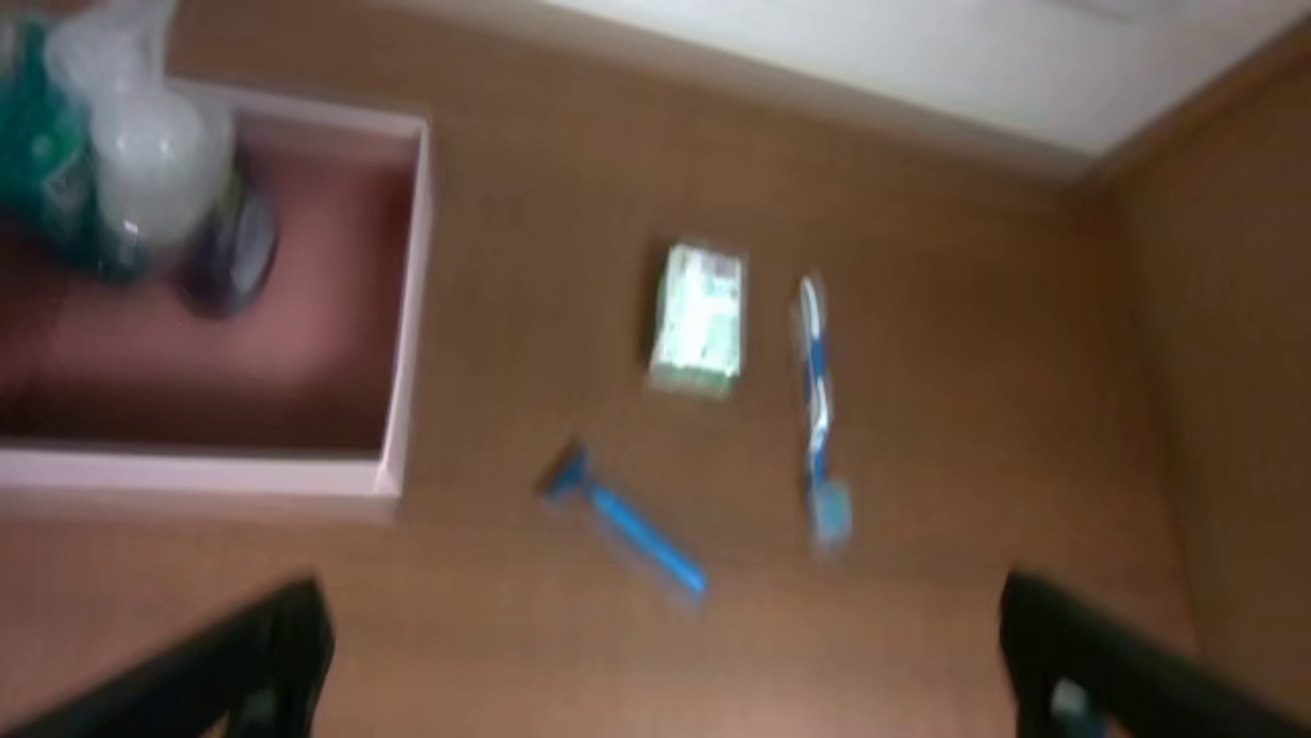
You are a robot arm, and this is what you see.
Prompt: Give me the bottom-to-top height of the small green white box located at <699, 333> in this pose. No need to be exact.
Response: about 3 cm

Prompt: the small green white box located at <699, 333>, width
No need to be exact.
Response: about 6 cm

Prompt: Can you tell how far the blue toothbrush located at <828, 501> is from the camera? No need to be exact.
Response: about 44 cm

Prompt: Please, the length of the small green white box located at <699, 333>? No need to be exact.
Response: about 10 cm

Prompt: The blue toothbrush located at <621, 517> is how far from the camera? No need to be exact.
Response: about 40 cm

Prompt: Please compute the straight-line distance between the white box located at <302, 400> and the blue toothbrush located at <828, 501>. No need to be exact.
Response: about 34 cm

